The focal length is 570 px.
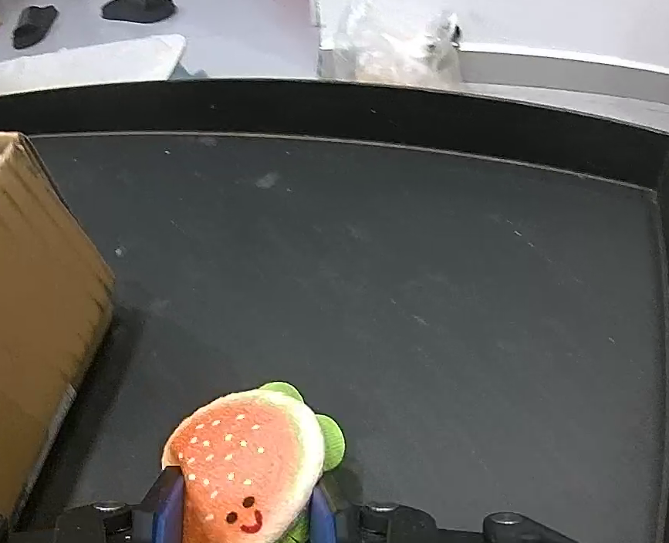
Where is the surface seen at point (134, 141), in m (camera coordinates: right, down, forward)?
(-0.110, -0.076, 0.307)

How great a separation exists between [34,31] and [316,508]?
1.825 meters

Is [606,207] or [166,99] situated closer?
[606,207]

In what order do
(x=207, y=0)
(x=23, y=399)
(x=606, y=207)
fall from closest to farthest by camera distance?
(x=23, y=399) → (x=606, y=207) → (x=207, y=0)

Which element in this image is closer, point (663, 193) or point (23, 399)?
point (23, 399)

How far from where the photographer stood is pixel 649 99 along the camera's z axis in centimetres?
111.8

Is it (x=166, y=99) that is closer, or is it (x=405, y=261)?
(x=405, y=261)

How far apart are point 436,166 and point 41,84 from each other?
4.491ft

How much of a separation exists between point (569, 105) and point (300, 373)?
1.110 m

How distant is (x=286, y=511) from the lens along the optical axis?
117 millimetres

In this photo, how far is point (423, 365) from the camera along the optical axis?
0.207 meters

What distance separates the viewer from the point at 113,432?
19.7cm

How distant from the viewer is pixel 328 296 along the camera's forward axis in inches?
9.02

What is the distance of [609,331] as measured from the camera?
21.0cm

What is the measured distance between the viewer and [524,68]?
1111 mm

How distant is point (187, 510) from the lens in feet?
0.389

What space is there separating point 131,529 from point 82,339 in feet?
0.387

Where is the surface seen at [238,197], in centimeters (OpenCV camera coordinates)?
(-4.4, -3.5, 26.8)

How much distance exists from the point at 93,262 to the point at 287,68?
44.51 inches

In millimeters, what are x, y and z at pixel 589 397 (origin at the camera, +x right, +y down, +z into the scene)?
(95, 43, 194)

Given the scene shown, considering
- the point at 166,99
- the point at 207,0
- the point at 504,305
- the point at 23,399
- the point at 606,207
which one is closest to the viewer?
the point at 23,399

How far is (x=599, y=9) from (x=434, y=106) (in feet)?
3.324

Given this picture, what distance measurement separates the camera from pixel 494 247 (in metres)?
0.237
